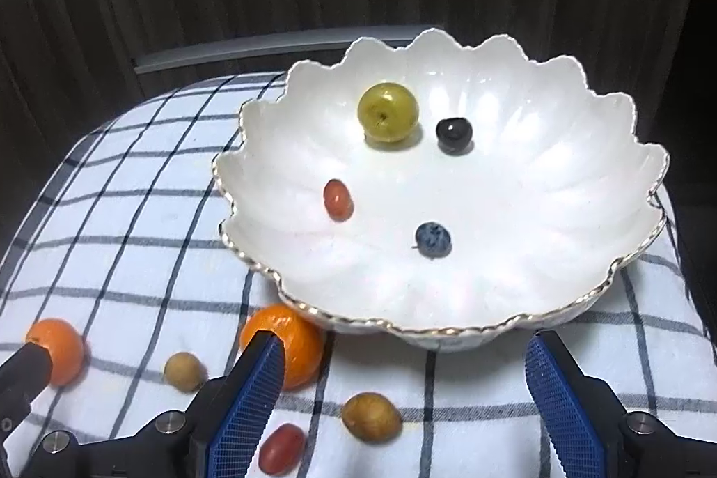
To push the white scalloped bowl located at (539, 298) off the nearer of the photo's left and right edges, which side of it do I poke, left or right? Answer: left
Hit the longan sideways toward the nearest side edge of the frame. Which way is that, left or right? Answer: left
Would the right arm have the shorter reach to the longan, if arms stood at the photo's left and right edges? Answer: no
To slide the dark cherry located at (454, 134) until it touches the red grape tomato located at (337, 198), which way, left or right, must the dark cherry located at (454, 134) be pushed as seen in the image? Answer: left
